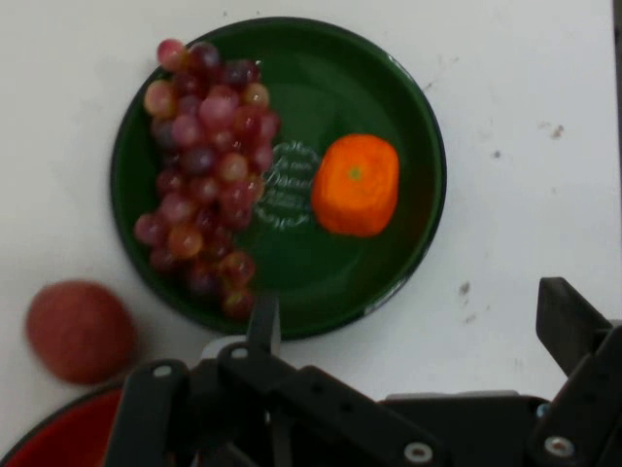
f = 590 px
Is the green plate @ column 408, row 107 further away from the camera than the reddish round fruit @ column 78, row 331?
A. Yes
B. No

A.

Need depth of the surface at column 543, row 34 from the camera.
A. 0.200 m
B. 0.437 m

B.

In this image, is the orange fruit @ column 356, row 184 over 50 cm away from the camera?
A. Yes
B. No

B.

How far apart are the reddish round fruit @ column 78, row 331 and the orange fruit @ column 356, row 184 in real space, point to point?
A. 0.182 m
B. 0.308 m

A.

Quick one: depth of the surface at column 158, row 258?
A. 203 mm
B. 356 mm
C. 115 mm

B.

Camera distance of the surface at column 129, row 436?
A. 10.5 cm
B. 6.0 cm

A.

